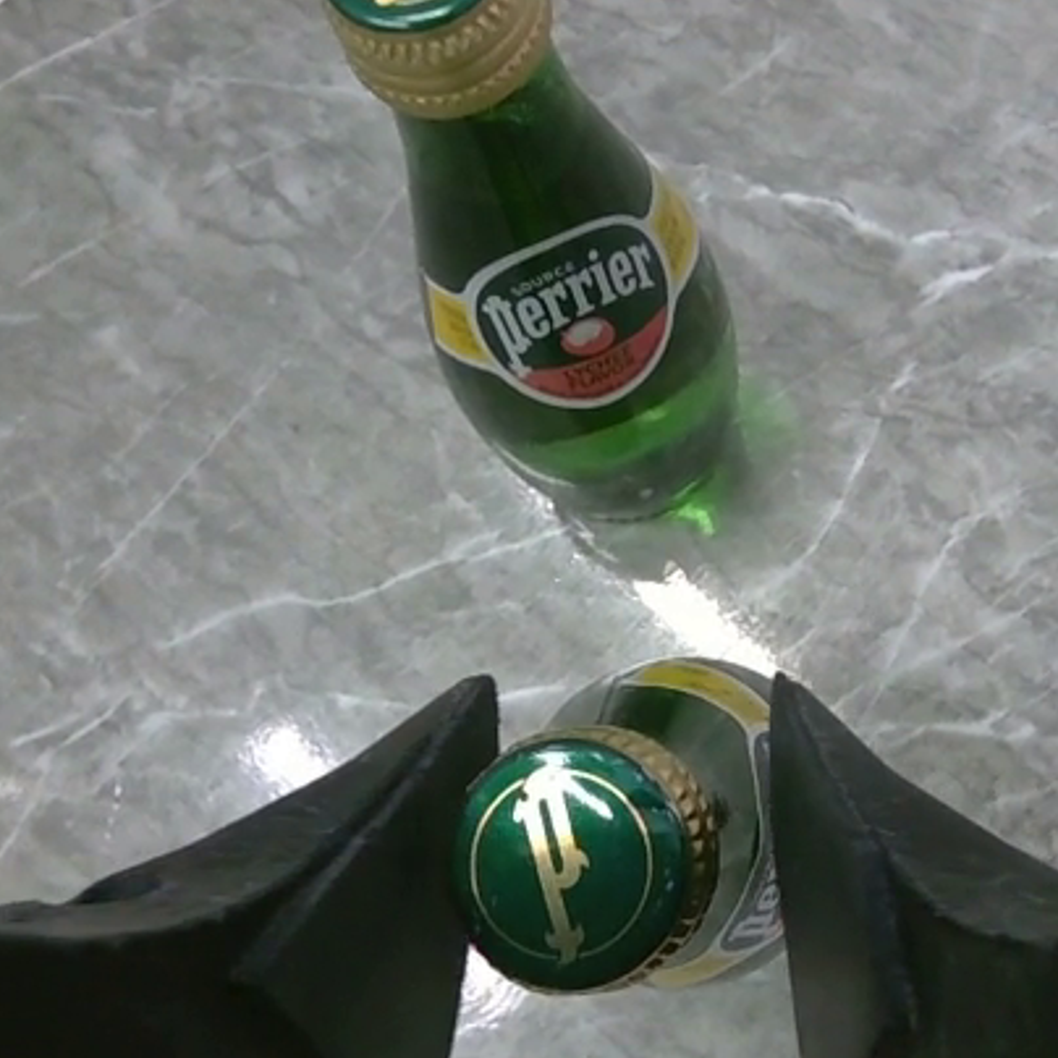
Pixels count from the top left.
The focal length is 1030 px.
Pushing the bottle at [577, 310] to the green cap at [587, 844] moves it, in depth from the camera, closer
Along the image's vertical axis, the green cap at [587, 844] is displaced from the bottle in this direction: down.
